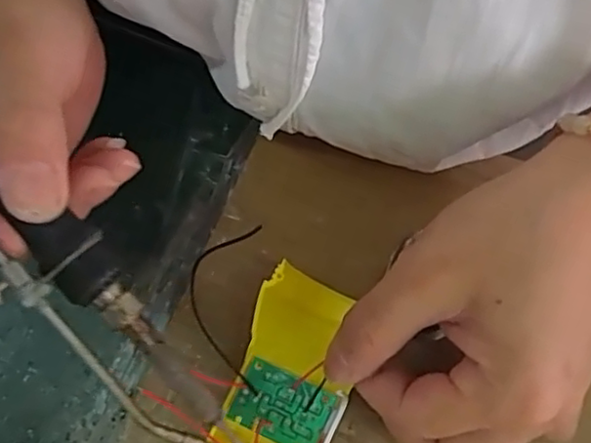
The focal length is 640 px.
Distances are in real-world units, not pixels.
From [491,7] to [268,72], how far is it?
0.241 ft

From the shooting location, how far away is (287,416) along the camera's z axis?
235mm

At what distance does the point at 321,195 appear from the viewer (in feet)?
0.932

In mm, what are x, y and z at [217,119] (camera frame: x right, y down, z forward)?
(-38, -47, 301)

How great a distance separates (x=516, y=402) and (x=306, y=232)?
11.6 centimetres

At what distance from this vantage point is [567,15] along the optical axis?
0.664ft

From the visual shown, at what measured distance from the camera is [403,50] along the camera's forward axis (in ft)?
0.687

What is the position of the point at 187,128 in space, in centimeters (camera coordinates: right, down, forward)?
(-5.2, -4.3, 29.8)

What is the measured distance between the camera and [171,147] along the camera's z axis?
0.295 m

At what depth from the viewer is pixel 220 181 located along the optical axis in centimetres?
29.3

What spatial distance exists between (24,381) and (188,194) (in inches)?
4.22

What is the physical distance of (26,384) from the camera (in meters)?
0.262

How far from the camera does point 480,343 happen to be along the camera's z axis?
7.81 inches

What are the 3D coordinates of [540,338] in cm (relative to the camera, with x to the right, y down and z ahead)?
(7.2, 3.5, 19.3)

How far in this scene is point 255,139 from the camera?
0.294 metres
